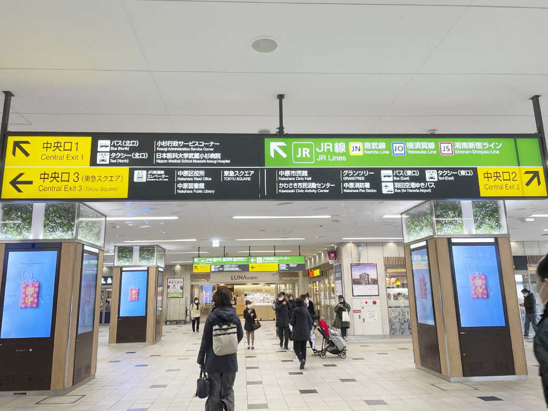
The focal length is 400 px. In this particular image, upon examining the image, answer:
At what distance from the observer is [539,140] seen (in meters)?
4.02

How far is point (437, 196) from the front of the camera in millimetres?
3784

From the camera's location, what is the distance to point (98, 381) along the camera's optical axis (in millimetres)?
6851

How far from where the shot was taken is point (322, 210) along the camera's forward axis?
28.9 feet

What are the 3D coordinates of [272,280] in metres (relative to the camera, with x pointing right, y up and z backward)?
(-0.06, -3.89, -20.77)

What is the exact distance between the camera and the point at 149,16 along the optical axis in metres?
2.80

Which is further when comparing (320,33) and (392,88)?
(392,88)

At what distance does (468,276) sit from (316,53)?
502 cm

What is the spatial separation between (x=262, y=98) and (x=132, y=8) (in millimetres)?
1645

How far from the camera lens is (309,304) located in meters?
11.1

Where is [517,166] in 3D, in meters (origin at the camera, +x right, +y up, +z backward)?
(2.37, 0.38, -3.92)

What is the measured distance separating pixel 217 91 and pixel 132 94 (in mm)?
838

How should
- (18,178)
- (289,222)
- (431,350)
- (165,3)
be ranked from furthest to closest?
(289,222), (431,350), (18,178), (165,3)

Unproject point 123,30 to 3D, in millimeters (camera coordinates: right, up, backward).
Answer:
(-1115, 1302, -2944)

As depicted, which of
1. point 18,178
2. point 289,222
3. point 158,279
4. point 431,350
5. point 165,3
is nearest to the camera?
point 165,3

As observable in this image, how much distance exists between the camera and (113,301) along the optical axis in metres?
12.4

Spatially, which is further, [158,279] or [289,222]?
[158,279]

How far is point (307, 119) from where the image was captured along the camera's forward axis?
464 centimetres

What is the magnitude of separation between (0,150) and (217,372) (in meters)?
2.80

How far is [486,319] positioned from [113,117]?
6.28 m

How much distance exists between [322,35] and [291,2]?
0.45 meters

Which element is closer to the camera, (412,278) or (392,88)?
(392,88)

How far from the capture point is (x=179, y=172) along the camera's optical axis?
3.67 metres
